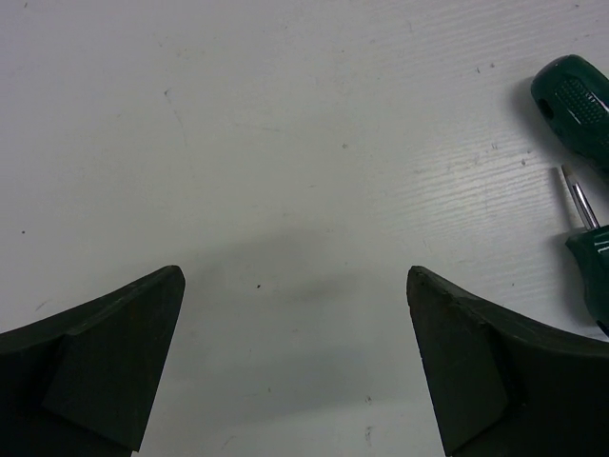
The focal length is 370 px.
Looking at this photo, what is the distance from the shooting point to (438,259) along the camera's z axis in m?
0.21

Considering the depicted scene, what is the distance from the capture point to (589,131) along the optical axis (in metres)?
0.18

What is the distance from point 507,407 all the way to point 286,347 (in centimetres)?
16.7

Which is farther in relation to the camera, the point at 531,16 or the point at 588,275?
the point at 531,16

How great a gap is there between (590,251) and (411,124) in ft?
0.37

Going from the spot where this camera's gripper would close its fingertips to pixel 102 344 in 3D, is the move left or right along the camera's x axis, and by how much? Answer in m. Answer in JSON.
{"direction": "left", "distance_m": 0.046}

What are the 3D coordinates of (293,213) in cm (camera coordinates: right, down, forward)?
(-0.8, -1.2, 22.8)

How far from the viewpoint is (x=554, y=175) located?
0.663 feet

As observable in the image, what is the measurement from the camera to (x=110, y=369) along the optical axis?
0.10 m

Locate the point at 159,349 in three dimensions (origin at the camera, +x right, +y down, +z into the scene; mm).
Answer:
(-51, 40, 128)

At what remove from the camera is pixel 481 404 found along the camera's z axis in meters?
0.09

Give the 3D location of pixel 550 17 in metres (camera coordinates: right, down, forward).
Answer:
(0.134, -0.119, 0.202)

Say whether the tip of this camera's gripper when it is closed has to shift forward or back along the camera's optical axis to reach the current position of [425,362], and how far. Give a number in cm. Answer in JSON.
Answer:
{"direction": "back", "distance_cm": 2.2}

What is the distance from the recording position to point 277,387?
0.23m

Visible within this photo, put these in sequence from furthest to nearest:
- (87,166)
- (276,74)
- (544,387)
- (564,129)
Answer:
(87,166)
(276,74)
(564,129)
(544,387)

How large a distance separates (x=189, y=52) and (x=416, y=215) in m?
0.18

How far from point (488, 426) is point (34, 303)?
0.961 feet

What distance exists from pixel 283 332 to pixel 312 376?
1.25 inches

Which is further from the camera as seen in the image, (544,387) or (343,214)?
(343,214)

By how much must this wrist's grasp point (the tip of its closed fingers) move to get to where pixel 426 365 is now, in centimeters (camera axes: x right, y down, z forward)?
(4.7, 2.8, -2.3)

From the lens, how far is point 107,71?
25.1cm

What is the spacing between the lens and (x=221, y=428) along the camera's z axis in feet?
0.77

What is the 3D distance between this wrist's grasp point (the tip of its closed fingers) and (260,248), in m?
0.09

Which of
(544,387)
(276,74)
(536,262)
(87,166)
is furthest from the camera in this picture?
(87,166)

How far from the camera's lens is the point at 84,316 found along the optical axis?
0.306 feet

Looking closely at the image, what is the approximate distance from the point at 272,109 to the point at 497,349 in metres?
0.19
